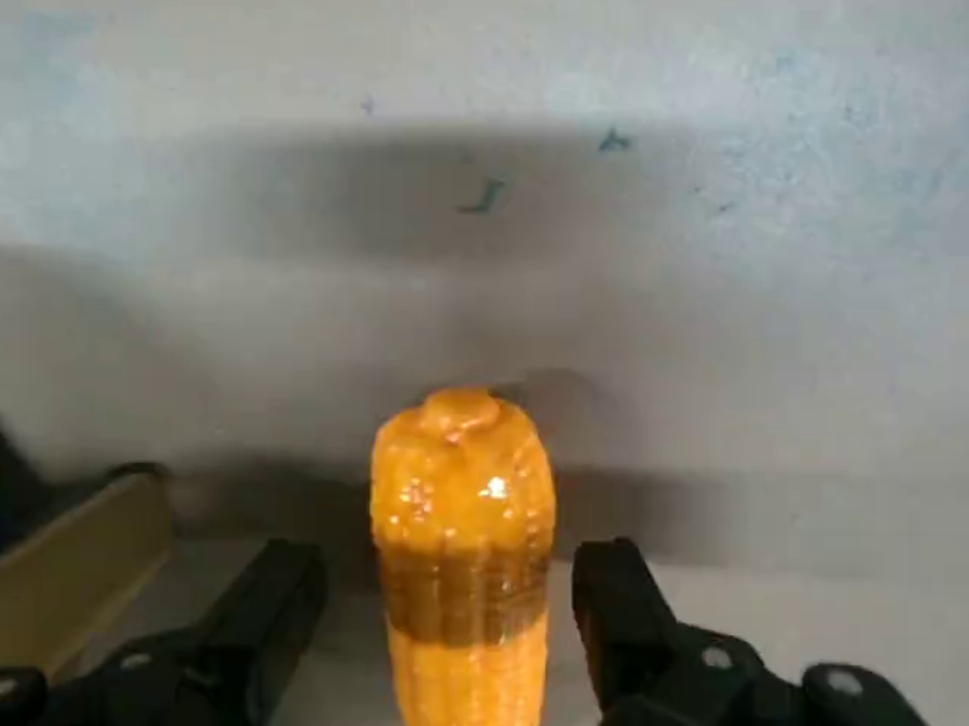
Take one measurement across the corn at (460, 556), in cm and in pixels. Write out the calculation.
True size ≈ 4.2 cm
Edge pixels: (377, 556), (550, 556)
Size in the image = 550 − 377 = 173 px
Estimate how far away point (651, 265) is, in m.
0.15
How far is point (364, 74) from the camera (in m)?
0.14
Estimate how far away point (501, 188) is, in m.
0.15
